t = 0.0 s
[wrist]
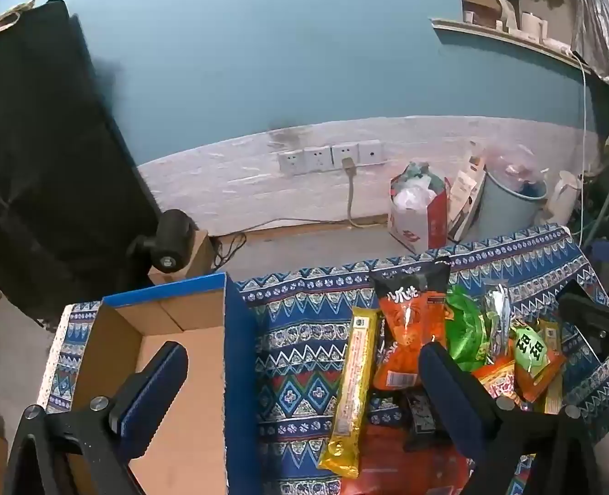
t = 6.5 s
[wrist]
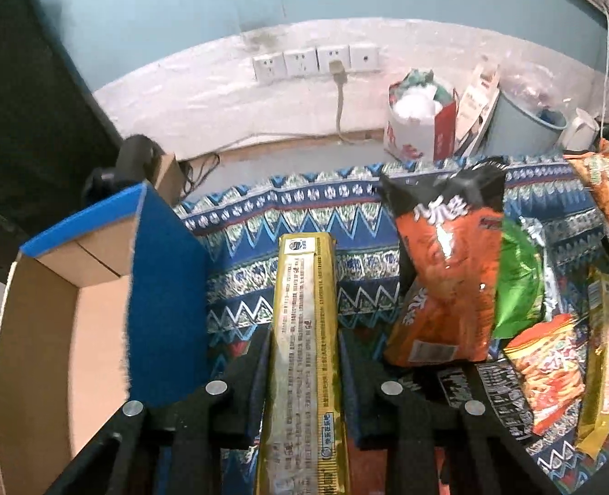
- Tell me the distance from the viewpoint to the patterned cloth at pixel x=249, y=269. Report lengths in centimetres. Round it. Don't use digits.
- Twenty-five centimetres
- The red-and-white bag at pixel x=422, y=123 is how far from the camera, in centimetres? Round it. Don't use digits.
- Fifty-five centimetres
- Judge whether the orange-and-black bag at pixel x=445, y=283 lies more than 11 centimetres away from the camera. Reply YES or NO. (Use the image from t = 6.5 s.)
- YES
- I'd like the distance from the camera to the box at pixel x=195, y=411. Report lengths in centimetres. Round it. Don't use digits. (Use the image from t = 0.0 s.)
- Thirty-one centimetres
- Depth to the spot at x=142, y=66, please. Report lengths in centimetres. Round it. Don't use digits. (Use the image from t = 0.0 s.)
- Sixty centimetres
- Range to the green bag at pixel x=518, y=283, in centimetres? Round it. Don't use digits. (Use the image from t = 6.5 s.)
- Eighteen centimetres
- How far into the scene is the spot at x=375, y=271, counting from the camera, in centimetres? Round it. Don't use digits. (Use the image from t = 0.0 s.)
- Forty-two centimetres
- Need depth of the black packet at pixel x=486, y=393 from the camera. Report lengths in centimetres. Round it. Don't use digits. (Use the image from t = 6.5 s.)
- Fifteen centimetres
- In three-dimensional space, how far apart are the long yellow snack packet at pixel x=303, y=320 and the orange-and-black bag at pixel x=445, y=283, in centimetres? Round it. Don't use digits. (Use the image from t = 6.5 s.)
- Nine centimetres
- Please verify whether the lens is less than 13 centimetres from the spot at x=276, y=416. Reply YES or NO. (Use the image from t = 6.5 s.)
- YES
